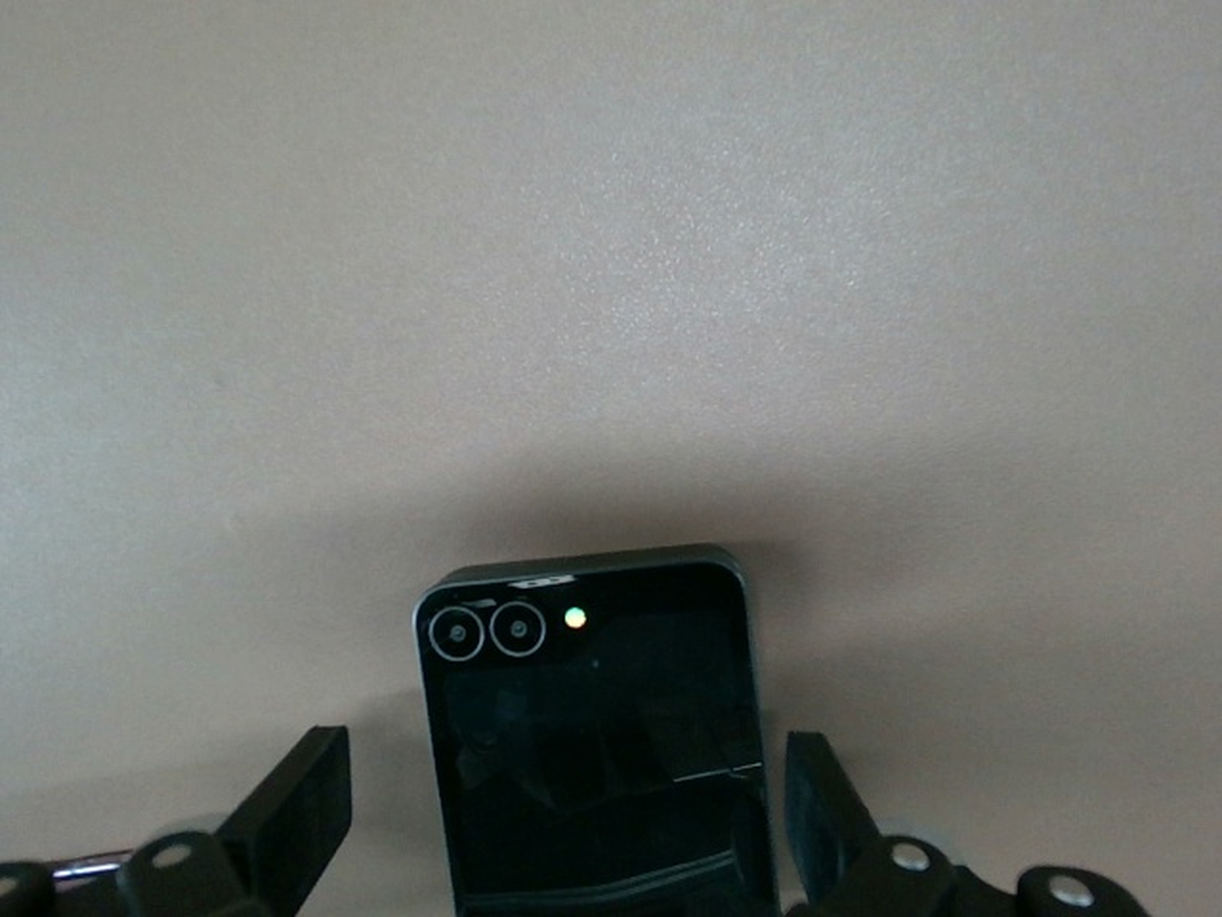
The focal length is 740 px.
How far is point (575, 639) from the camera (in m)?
0.16
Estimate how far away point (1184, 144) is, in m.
0.15
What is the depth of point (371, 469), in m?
0.17
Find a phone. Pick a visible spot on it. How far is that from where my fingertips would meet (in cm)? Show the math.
Where the fingertips would meet: at (570, 746), depth ≈ 16.4 cm
Phone: at (592, 702), depth ≈ 15.7 cm
Forward = object depth - fingertip depth = 15.7 - 16.4 = -0.7 cm
Right of the fingertips ≈ 0.5 cm
Down from the fingertips ≈ -1.2 cm
Distance = sqrt(forward^2 + right^2 + down^2) = sqrt((-0.7)^2 + 0.5^2 + (-1.2)^2) = 1.5 cm
